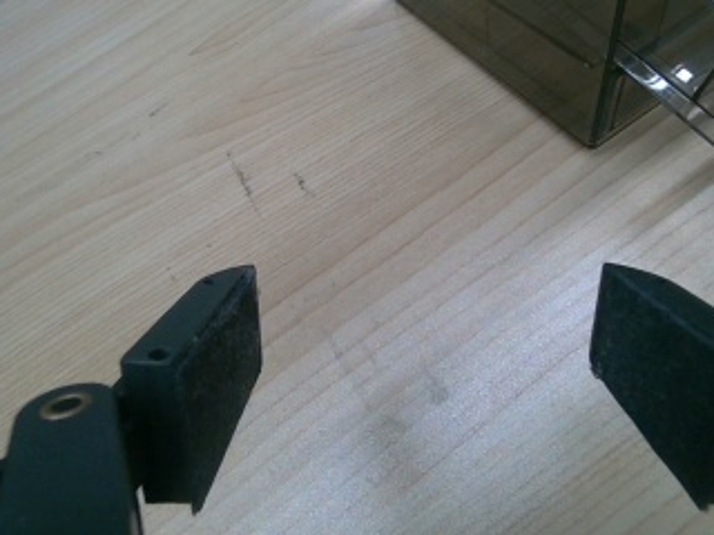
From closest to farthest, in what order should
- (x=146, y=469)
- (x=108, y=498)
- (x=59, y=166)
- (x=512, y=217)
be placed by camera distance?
(x=108, y=498) → (x=146, y=469) → (x=512, y=217) → (x=59, y=166)

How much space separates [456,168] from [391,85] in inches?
2.13

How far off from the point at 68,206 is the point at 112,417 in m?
0.20

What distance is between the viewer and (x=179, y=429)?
69mm

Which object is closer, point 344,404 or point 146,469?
point 146,469

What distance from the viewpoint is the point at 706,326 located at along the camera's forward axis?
7.0 centimetres

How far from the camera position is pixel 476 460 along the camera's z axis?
0.14 m

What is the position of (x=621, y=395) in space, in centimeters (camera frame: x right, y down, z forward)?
(5.0, 2.4, 8.9)

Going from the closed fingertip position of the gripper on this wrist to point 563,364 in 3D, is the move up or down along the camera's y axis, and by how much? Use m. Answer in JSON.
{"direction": "down", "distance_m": 0.021}

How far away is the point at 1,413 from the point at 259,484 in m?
0.11

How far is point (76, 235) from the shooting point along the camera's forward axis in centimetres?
21.8

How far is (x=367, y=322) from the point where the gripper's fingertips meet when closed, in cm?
5.1

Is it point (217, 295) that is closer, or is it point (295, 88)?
point (217, 295)

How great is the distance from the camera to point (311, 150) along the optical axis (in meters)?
0.20

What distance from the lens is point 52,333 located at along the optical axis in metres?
0.20

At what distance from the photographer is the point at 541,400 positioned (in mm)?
137

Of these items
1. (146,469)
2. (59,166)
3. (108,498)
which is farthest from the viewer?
(59,166)

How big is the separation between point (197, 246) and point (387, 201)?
78 mm

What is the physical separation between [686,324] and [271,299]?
0.13m

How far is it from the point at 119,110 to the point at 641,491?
0.27 m

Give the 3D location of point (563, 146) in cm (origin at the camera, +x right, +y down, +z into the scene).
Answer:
(7.4, -4.4, 17.1)

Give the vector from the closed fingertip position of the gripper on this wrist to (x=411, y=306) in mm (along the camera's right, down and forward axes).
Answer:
(4, 5, 47)

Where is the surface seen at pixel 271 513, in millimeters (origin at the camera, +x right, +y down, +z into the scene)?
(-25, 73, 144)

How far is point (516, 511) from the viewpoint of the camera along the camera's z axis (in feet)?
0.42

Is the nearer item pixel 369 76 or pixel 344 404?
pixel 344 404

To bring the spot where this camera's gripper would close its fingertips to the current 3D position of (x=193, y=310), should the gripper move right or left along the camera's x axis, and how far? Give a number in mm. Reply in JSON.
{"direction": "left", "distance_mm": 41}

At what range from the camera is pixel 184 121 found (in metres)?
0.23
